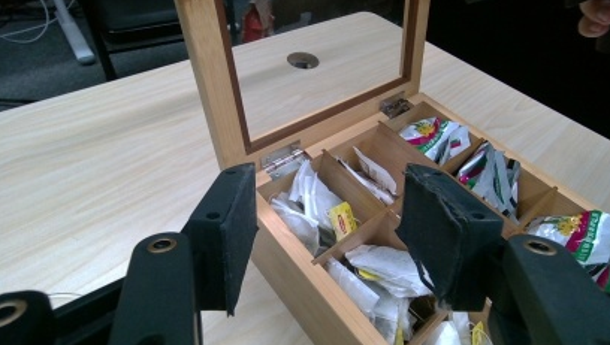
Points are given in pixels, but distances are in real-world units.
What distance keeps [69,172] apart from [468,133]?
1.261ft

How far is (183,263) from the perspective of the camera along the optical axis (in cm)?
6.5

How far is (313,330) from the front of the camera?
0.225 meters

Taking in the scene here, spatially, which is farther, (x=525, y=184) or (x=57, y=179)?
(x=57, y=179)

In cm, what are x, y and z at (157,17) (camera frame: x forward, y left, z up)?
(97.5, 44.5, 47.1)

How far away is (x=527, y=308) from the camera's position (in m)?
0.057

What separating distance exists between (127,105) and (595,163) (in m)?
0.588

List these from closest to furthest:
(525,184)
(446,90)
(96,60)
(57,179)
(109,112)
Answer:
1. (525,184)
2. (57,179)
3. (109,112)
4. (446,90)
5. (96,60)

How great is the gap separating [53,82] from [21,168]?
1369 mm

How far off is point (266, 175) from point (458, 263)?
179 mm

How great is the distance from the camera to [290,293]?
0.751 ft

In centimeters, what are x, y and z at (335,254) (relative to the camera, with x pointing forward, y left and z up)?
(21.5, -2.0, -5.4)

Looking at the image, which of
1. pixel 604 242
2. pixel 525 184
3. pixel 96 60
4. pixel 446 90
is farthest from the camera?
pixel 96 60

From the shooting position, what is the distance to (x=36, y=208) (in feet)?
0.924

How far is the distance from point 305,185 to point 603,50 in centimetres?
27.2

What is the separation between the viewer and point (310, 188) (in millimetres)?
239

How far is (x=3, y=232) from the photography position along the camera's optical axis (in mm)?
264

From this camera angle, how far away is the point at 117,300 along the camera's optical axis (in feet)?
0.216

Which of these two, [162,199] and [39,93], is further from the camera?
[39,93]

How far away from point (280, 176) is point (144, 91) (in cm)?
26.5

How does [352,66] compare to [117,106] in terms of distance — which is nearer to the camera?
[352,66]

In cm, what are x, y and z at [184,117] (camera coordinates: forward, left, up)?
(38.1, 14.2, 6.5)

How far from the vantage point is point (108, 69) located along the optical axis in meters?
1.014
